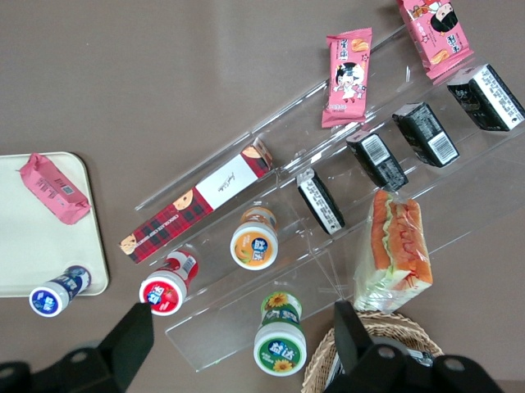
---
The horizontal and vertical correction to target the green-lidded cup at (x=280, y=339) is 0.9 in to the right and 4.5 in down.
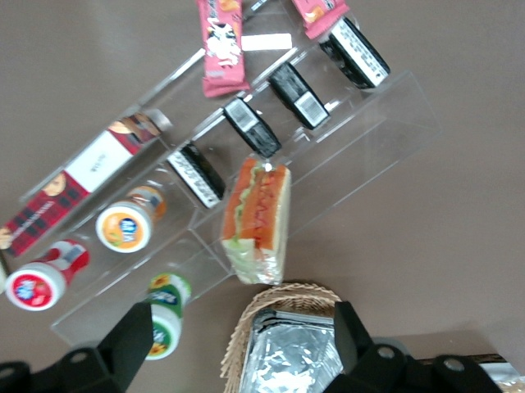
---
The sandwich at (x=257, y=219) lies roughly 4.6 in from the fingertips.
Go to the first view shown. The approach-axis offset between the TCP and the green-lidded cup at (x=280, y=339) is 6.0 in.
